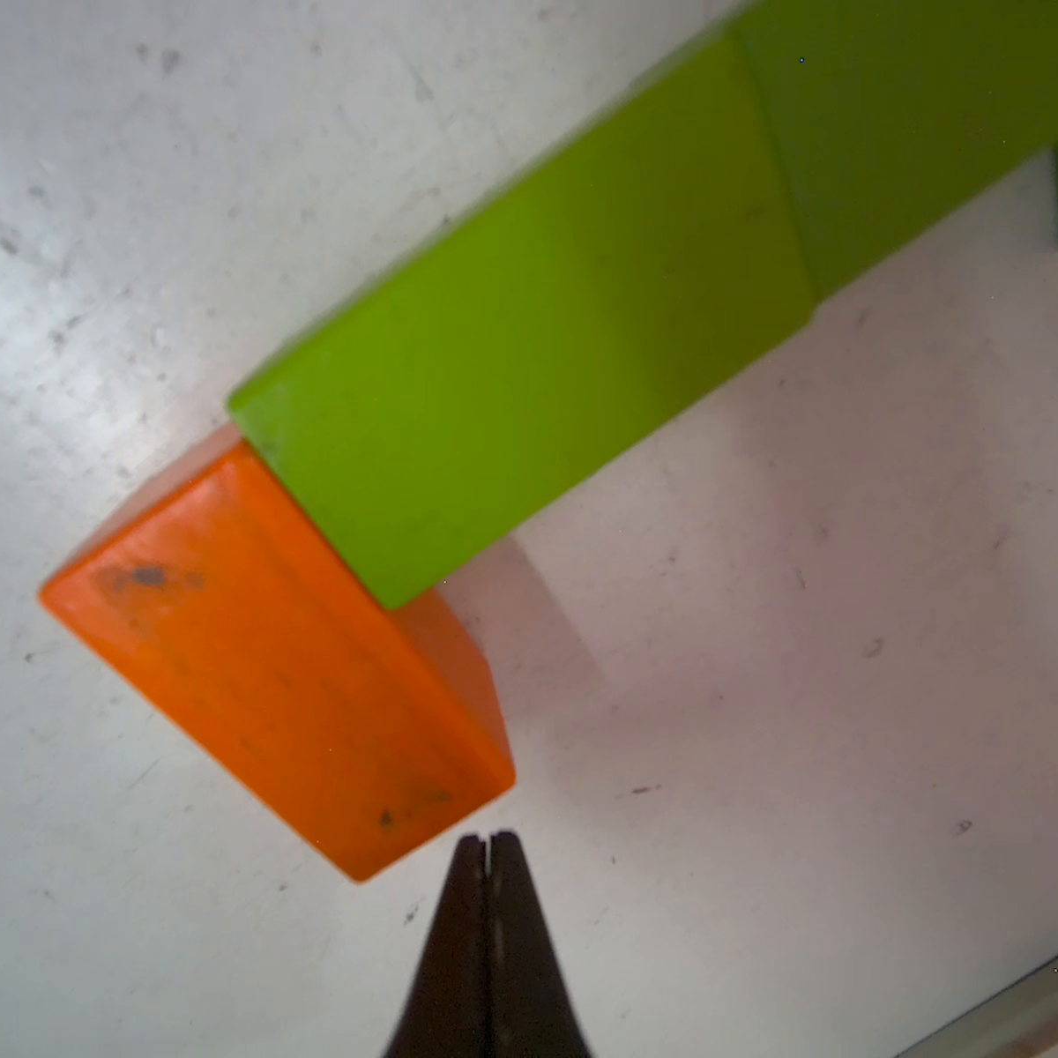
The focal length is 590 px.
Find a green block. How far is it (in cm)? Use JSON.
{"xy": [624, 277], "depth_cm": 6.4}
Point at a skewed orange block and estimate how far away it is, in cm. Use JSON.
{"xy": [336, 696], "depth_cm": 7.7}
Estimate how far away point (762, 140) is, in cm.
6.1
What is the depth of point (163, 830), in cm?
11.7
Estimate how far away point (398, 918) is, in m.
0.139
